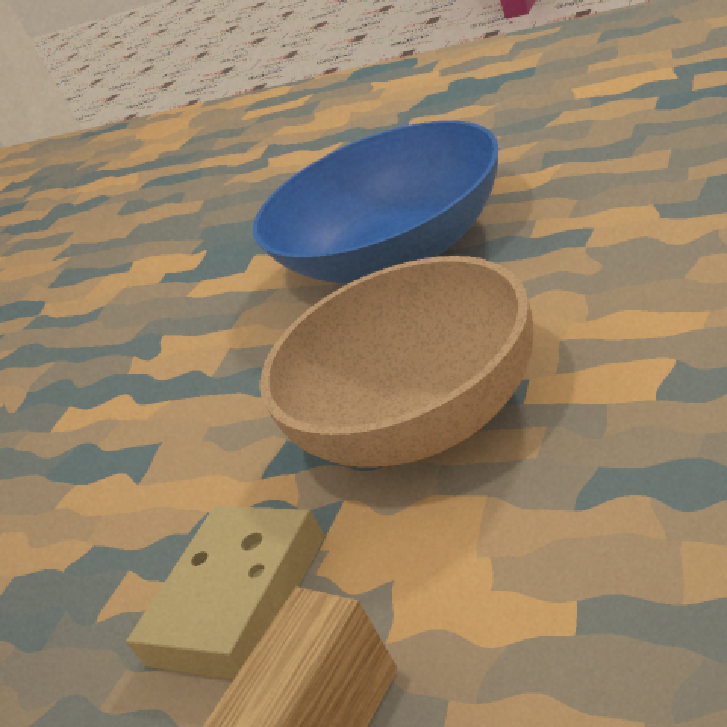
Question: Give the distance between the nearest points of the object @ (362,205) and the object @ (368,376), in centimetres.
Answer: 3 cm.

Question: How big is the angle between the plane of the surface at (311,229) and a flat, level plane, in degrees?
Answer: 45°.

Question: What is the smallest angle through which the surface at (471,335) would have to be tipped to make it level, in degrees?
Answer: 36°.

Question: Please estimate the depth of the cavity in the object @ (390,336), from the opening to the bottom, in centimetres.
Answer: 4 cm.

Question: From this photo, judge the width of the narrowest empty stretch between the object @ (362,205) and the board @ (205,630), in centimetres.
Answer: 15 cm.

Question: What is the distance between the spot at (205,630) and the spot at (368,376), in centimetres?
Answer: 15 cm.

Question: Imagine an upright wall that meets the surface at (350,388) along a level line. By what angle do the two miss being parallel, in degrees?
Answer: 56°.

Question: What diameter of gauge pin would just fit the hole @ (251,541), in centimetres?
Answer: 1 cm.

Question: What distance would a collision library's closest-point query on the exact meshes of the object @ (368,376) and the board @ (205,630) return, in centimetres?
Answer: 2 cm.

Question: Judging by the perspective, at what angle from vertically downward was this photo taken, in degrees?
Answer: 58°.

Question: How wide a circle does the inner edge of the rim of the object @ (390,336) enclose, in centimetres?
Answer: 11 cm.

